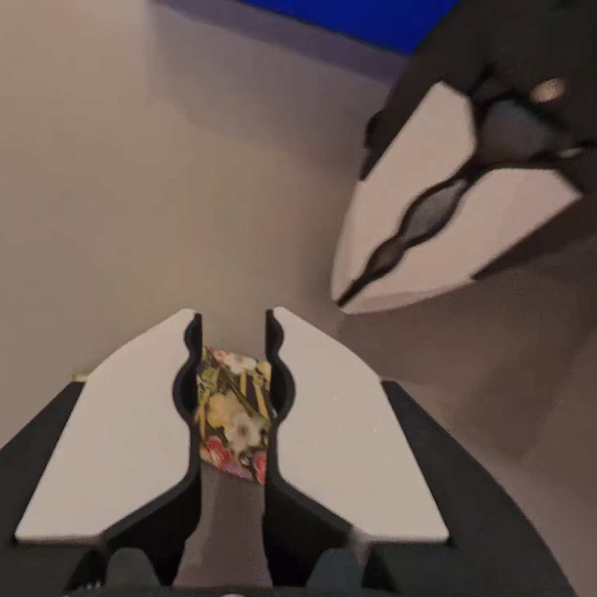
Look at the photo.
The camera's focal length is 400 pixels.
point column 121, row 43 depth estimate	303 mm.
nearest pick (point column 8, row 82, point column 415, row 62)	Point column 415, row 62.
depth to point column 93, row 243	239 mm.
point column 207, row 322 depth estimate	230 mm.
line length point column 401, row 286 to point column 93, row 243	184 mm.
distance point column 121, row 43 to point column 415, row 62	244 mm.
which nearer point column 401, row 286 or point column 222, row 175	Point column 401, row 286.
